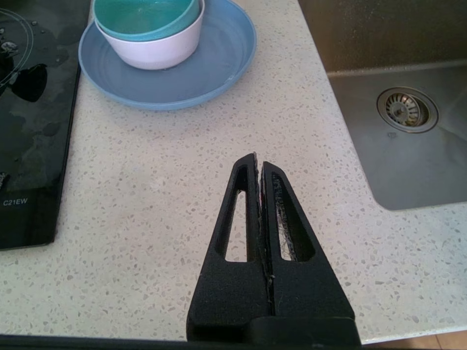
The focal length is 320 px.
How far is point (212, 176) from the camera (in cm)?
31.2
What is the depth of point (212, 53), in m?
0.39
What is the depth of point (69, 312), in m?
0.26
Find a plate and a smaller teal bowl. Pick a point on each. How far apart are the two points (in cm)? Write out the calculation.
Plate: pixel (177, 87), depth ≈ 36.3 cm
Smaller teal bowl: pixel (133, 20), depth ≈ 37.5 cm
Gap across the image ≈ 10.0 cm
Depth gap = 37.5 − 36.3 = 1.2 cm
Distance = √(gap across the image² + depth gap²) = √(10.0² + 1.2²) = 10.1 cm
